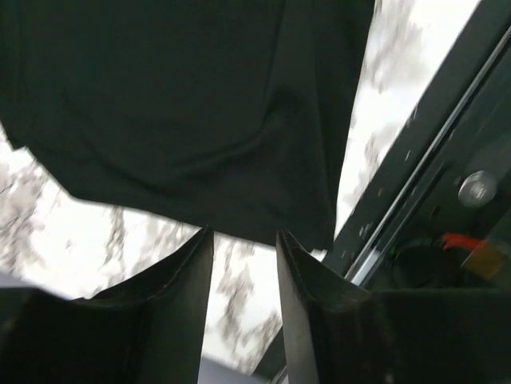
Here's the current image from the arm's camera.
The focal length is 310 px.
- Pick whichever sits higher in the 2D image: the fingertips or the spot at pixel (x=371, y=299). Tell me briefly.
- The fingertips are higher in the 2D image.
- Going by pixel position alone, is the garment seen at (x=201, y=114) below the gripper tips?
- No.
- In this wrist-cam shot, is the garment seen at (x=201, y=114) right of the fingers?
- no
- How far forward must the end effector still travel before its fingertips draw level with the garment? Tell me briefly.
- About 161 mm, forward only.
